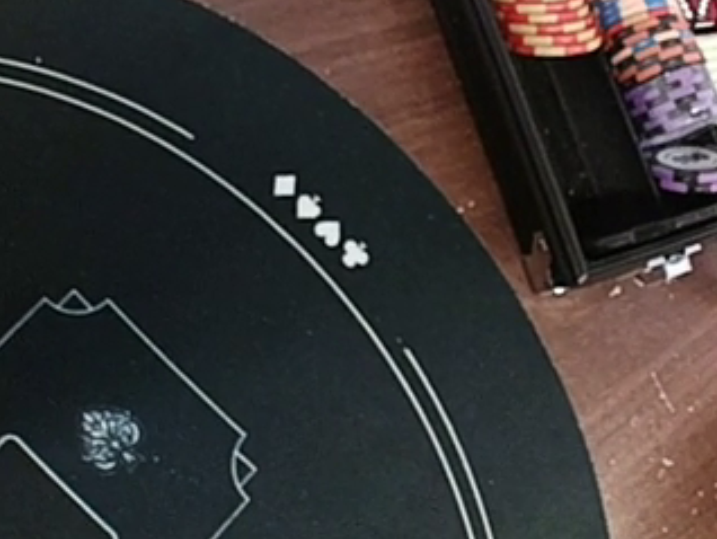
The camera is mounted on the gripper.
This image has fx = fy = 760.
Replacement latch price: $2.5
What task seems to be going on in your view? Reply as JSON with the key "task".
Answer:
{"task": "setting up or putting away a poker game"}
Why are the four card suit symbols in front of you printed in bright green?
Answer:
The card suit symbols are actually white, not bright green.
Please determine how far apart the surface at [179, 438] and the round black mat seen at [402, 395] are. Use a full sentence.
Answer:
The 3D distance between the surface at [179, 438] and the round black mat seen at [402, 395] comes to 7.3 cm.
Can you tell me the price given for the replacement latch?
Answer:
$2.5
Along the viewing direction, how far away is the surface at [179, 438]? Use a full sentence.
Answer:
The surface at [179, 438] lies at roughly 22.2 cm from the camera.
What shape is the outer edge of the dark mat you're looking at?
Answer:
Round, a curved edge
